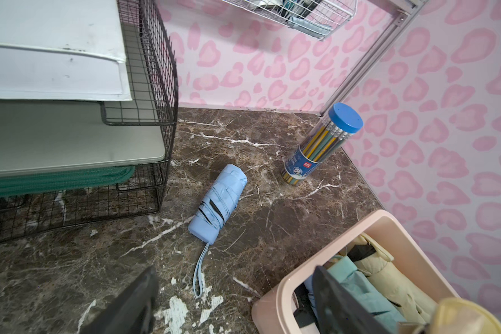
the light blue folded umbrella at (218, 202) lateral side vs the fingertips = left
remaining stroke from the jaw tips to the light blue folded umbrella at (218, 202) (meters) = 0.235
